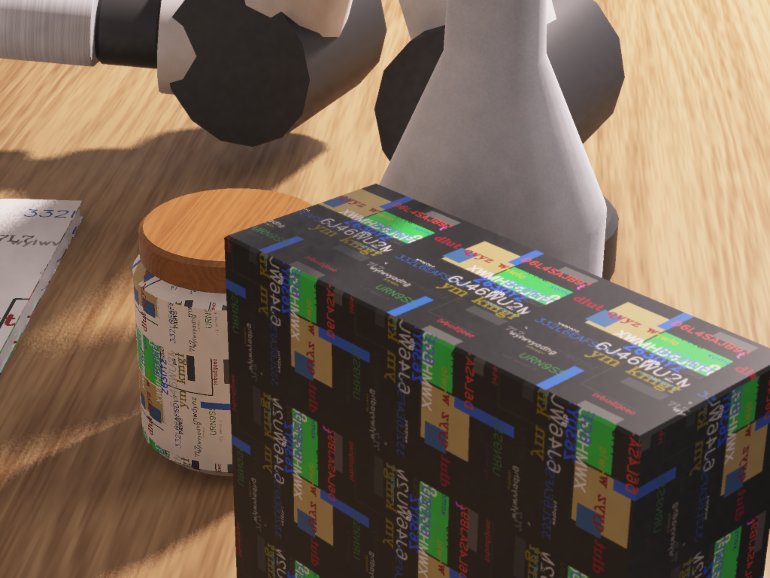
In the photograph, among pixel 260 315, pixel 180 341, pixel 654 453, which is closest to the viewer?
pixel 654 453

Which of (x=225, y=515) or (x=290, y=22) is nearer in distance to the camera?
(x=225, y=515)

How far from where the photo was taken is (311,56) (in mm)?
1004

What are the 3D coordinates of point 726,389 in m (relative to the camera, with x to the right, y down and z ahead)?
(0.079, 0.023, 0.396)

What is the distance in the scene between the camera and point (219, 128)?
104.3cm

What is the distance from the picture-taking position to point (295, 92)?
1009mm

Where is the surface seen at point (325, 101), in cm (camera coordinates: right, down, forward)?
(-3.6, -11.5, 105.4)

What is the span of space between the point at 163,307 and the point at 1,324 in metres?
0.170

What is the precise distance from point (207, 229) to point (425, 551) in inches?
12.36

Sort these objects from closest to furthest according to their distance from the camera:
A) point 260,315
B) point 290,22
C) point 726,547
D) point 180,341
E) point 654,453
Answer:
point 654,453 → point 726,547 → point 260,315 → point 180,341 → point 290,22

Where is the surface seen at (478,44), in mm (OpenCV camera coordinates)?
(28, -74, 516)

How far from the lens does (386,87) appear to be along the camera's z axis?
2.861 feet

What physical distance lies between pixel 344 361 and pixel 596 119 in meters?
0.489

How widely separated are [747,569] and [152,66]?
0.701m

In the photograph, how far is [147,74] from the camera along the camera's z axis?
1.235 meters

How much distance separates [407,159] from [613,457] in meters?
0.176

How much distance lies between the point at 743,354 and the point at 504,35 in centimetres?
14.7

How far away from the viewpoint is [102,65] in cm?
125.3

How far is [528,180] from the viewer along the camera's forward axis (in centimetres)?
52.1

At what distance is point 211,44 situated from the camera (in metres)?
1.021

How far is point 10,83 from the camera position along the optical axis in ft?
3.988

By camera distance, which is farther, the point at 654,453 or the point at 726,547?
the point at 726,547
